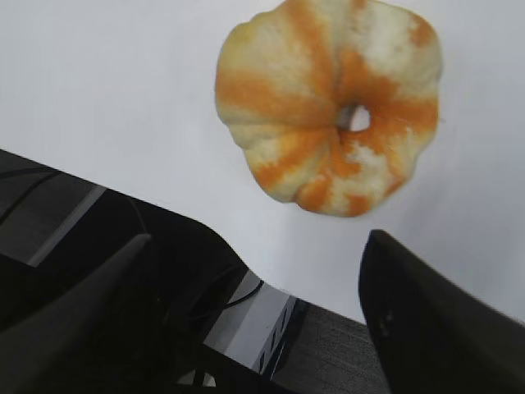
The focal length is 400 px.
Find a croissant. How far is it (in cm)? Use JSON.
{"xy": [323, 98], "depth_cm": 15.8}
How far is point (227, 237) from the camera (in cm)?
22.8
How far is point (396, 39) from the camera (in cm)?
15.5
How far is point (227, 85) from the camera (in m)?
0.161
